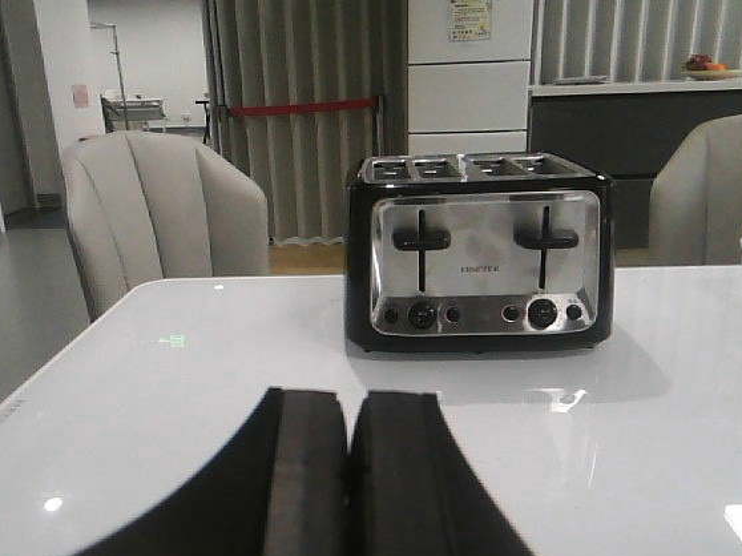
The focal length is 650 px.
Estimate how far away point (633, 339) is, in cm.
66.8
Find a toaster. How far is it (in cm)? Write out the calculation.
Location: (479, 250)
Edges: (346, 252), (612, 252)
Apparent size = 612 − 346 = 266 px
Actual size ≈ 24.9 cm
Distance = focal length × actual size / apparent size = 650 × 24.9 / 266 = 60.8 cm
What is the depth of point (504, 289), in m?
0.626
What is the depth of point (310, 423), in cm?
10.3
